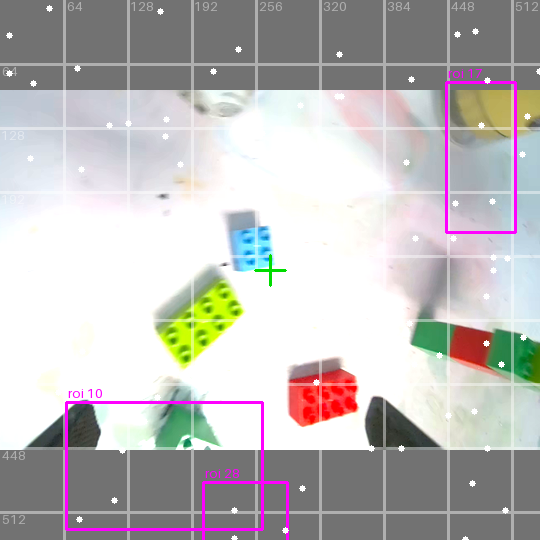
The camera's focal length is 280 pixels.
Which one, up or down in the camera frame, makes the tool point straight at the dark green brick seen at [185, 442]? down
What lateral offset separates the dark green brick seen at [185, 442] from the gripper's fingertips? left by 3.0 cm
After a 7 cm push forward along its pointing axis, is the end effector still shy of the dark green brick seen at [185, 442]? no
